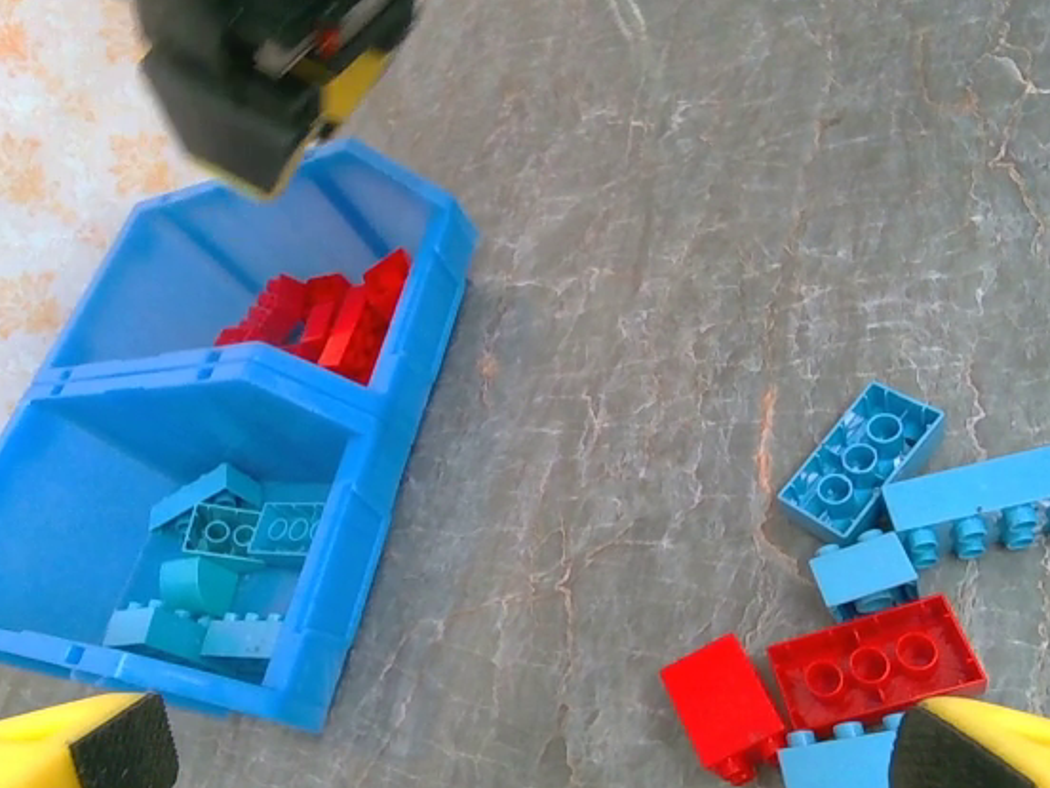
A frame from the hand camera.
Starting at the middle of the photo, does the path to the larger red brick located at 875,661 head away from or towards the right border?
Towards.
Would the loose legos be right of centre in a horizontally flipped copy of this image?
No.
